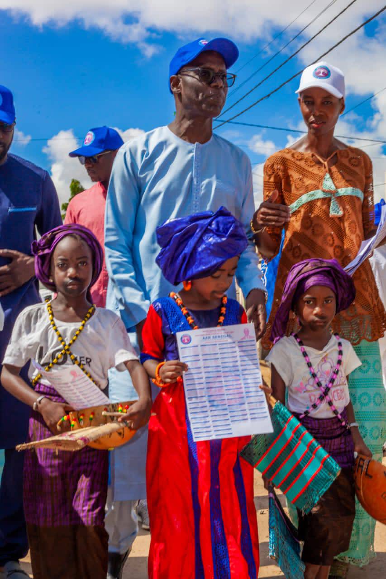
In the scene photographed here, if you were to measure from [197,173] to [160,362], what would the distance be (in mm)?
1080

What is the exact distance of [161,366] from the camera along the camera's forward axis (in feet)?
10.3

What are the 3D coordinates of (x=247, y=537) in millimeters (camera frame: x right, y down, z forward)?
(258, 1167, 3166)

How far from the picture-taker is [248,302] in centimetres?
362

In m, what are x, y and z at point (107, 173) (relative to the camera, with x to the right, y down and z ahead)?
(-0.73, -1.00, 5.77)

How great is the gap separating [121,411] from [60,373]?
1.12 ft

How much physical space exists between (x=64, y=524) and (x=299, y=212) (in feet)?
7.03

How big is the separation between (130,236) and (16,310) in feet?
2.96

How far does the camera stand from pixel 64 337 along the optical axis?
10.7 feet

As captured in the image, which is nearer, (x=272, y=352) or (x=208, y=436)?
(x=208, y=436)

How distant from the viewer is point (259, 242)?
13.1ft

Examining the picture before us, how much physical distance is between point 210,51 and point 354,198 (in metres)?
1.20

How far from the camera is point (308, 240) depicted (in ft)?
13.0

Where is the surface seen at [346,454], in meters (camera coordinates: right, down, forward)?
(0.81, 0.87, 3.56)

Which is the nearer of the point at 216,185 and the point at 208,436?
the point at 208,436

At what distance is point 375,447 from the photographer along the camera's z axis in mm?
3932

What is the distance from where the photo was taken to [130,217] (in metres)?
3.65

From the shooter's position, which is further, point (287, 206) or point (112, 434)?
point (287, 206)

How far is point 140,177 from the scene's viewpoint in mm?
3674

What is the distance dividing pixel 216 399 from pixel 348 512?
1.04m

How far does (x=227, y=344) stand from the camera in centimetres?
316
